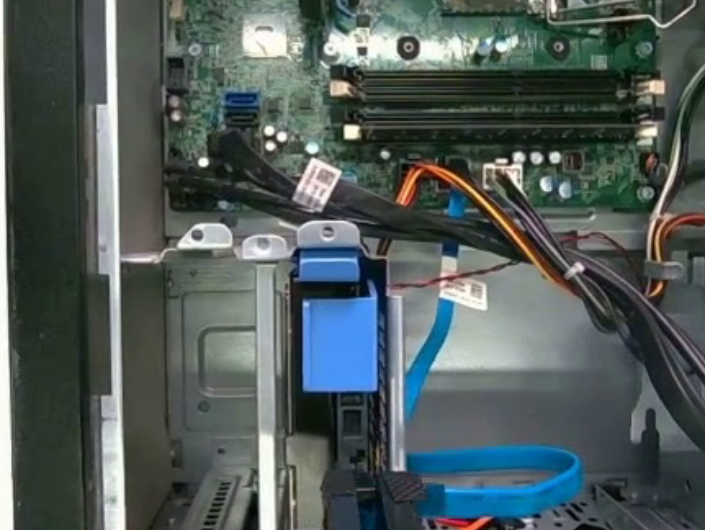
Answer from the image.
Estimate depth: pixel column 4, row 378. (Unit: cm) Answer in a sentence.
Measured from the camera, pixel column 4, row 378 is 17.0 cm away.
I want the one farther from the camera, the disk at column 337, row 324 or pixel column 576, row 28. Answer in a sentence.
Between pixel column 576, row 28 and the disk at column 337, row 324, the one that lies farther from the camera is pixel column 576, row 28.
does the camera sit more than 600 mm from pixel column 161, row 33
no
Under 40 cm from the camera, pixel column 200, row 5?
yes
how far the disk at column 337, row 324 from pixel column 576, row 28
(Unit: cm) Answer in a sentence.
The distance from the disk at column 337, row 324 to pixel column 576, row 28 is 23.0 cm.
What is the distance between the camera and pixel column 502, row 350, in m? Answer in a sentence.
The z-distance from the camera to pixel column 502, row 350 is 0.350 m.
